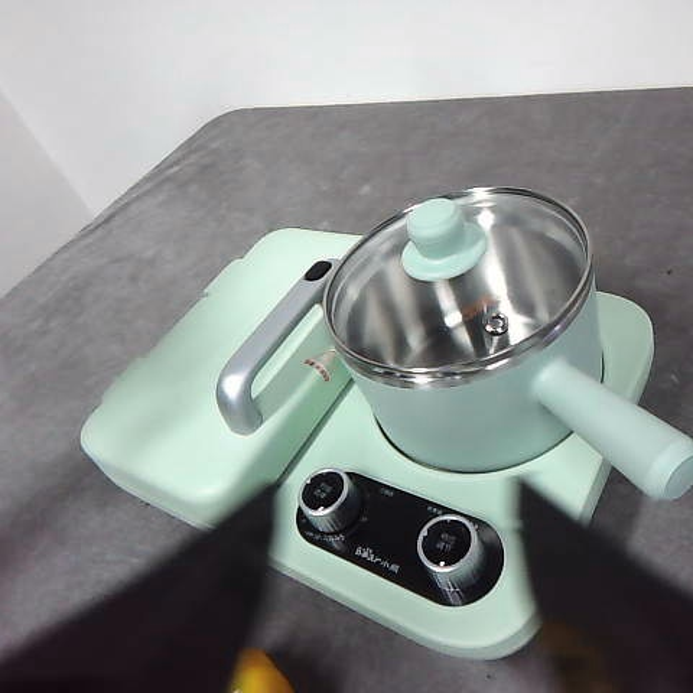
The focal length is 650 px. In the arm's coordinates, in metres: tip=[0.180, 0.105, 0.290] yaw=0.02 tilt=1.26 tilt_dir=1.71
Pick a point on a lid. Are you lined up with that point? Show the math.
Lid: pixel (469, 280)
Where the gripper would land if it went straight down: below the picture
Offset right in the picture ≈ 0.005 m
Offset up in the picture ≈ 0.230 m
Picture right, in the arm's axes = (cos(yaw), sin(yaw)) = (cos(0.02), sin(0.02)) = (1.000, 0.020)
Picture up, in the arm's axes = (-sin(yaw), cos(yaw)) = (-0.020, 1.000)
Move = offset right * picture right + offset up * picture up = 0.005 * (1.000, 0.020) + 0.230 * (-0.020, 1.000) = (0.000, 0.230) m
New position = tip + move = (0.180, 0.105) + (0.000, 0.230) = (0.180, 0.335) m
Length of the move = sqrt(0.000^2 + 0.230^2) = 0.230 m
Lined up (within 0.02 m)? 0.230 >= 0.02, so no
